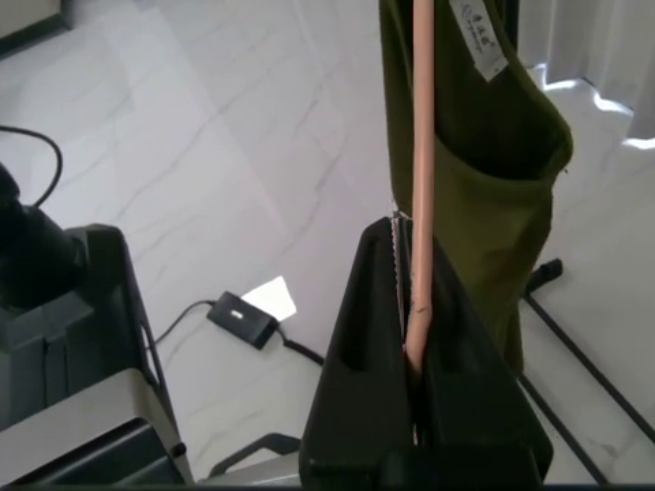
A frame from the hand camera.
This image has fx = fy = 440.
From this vantage point, how far off is point (x=622, y=225)?

114cm

Point (x=579, y=326) — depth?

102cm

Can you tell how far point (x=138, y=420) is from the camera?

37cm

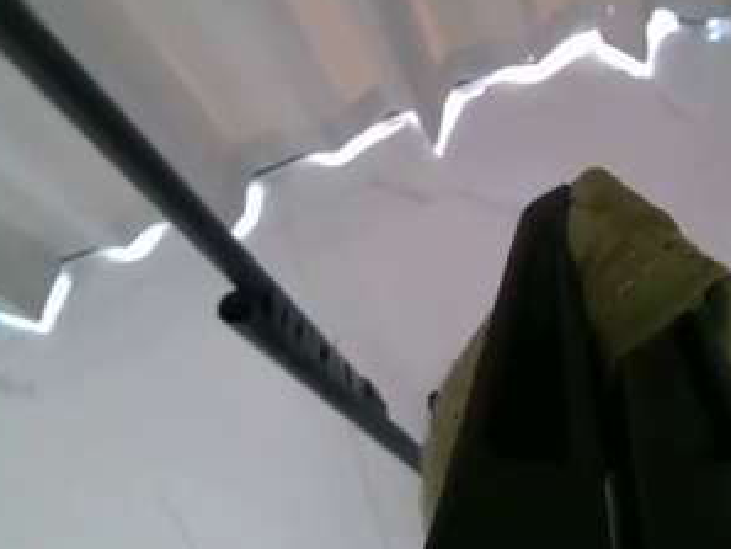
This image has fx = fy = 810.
From this vantage point, how far off is point (x=33, y=321)?

156cm

Point (x=363, y=20) — depth?

126cm

Can you tell how far point (x=109, y=208) is from the camera?

150cm

